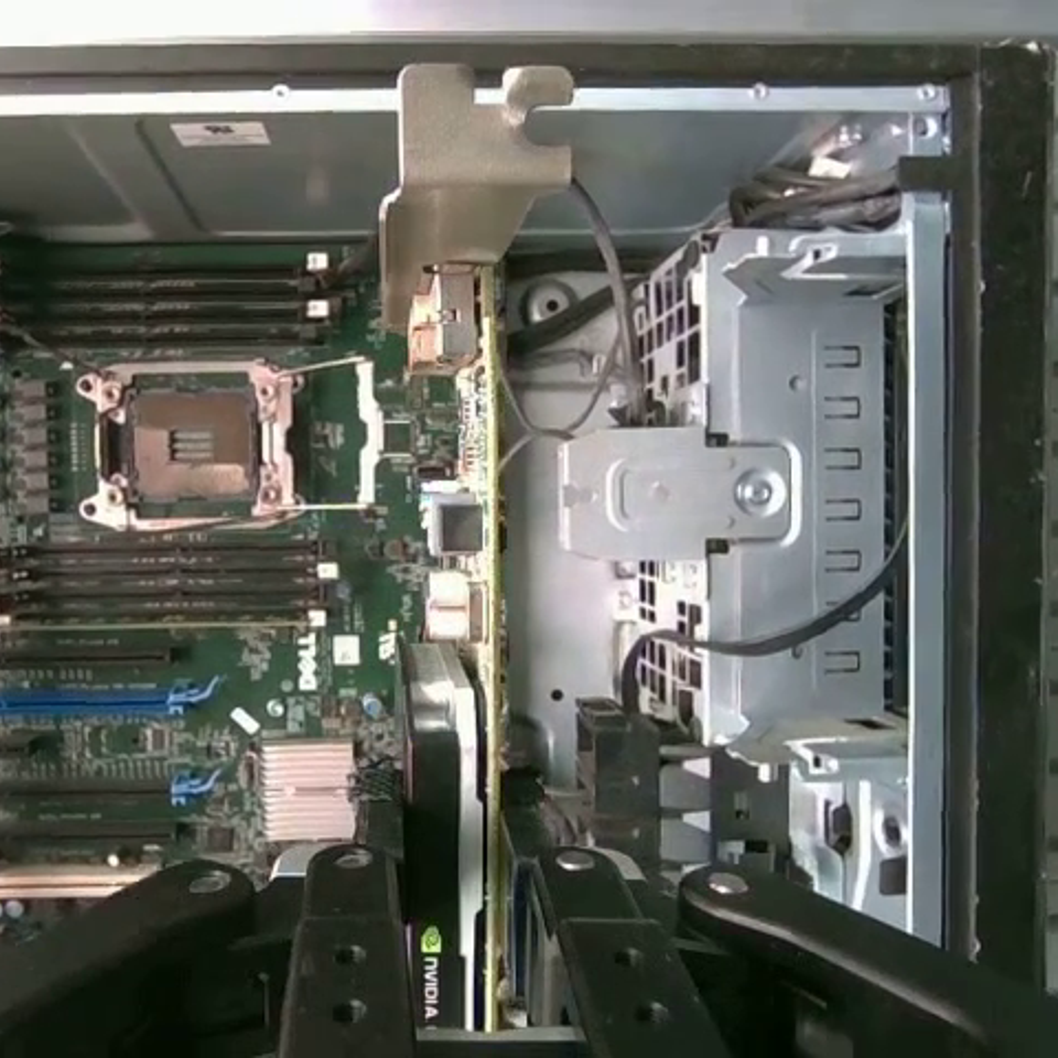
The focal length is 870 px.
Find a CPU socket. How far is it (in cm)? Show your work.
Pixel: (190, 435)
Endpoints: (96, 447), (286, 444)
Size in the image = sqrt((286 - 96)^2 + (447 - 444)^2) = 190 px
Actual size: about 8.6 cm
Depth = focal length * actual size / size in the image = 870 * 8.6 / 190 = 39.4 cm
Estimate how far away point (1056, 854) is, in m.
0.385
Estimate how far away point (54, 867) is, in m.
0.397
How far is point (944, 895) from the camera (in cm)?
26.1
